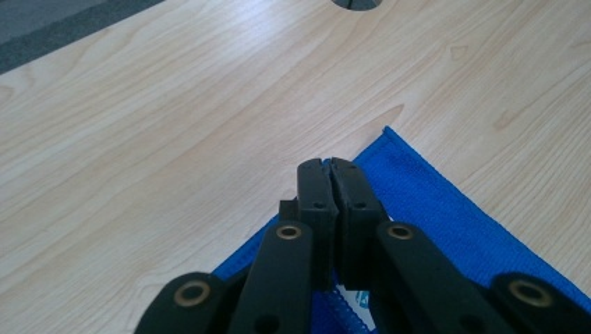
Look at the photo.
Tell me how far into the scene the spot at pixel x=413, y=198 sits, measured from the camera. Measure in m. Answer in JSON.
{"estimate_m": 0.173}
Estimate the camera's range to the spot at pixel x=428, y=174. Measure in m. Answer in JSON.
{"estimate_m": 0.179}
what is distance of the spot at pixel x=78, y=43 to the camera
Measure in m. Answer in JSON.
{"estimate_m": 0.213}
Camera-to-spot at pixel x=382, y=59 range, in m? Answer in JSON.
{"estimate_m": 0.222}
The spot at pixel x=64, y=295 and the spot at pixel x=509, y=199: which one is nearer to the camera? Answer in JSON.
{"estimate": "spot at pixel x=64, y=295"}
